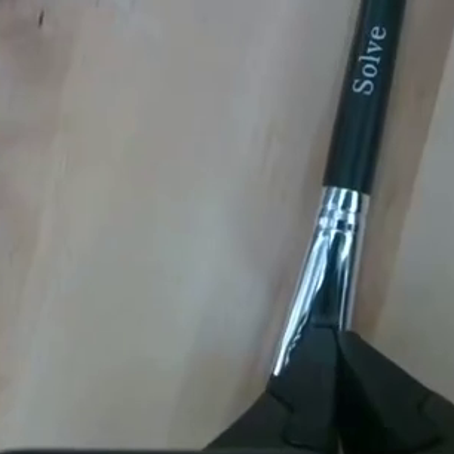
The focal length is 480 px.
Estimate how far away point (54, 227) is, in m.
0.129
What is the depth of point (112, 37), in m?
0.132
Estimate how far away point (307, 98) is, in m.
0.123
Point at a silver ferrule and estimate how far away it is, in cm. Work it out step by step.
Location: (324, 297)
Opposite edges: (299, 278), (353, 294)
Size in the image = sqrt((353 - 299)^2 + (294 - 278)^2) = 56 px
Real size ≈ 1.3 cm
Depth = focal length * real size / size in the image = 480 * 1.3 / 56 = 11.1 cm
